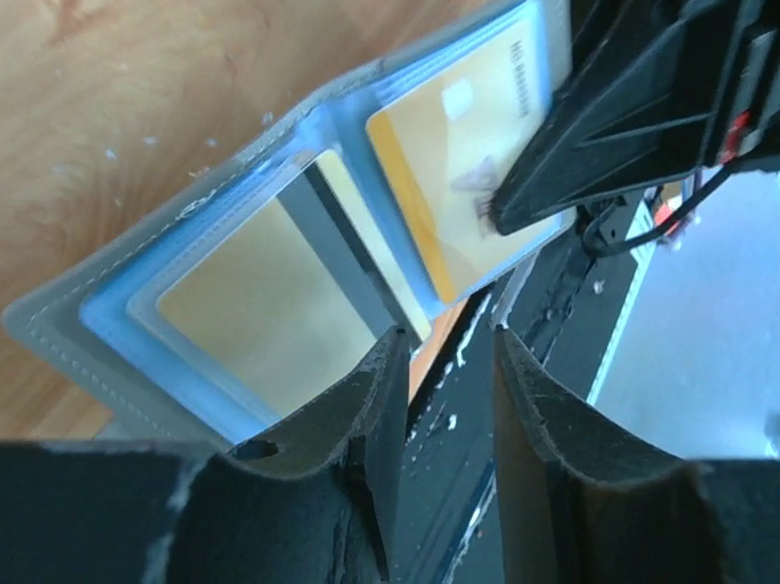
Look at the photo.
A list of the two items meant to run from right to left was accidentally written left to right. Which item heads that mistaken list, the gold card at (257, 305) or the cream credit card at (452, 132)?
the gold card
Which sideways nudge to the gold card at (257, 305) is the risky one with the cream credit card at (452, 132) nearby, right or left from the camera's view?
right
